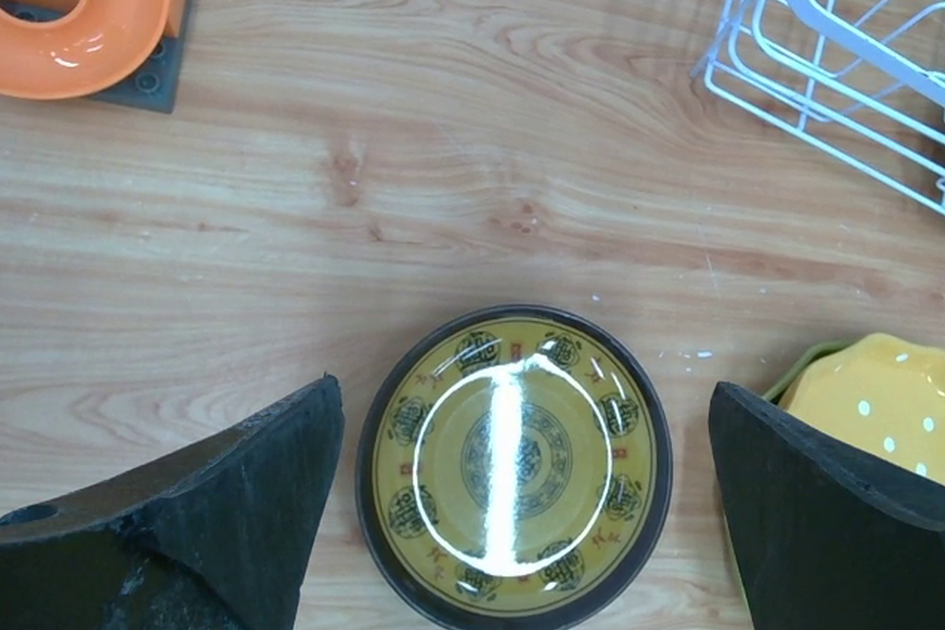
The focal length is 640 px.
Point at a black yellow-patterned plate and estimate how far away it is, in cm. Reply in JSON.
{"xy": [517, 430], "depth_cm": 30.7}
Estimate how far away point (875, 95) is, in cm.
40.8
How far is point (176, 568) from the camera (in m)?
0.078
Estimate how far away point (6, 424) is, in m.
0.257
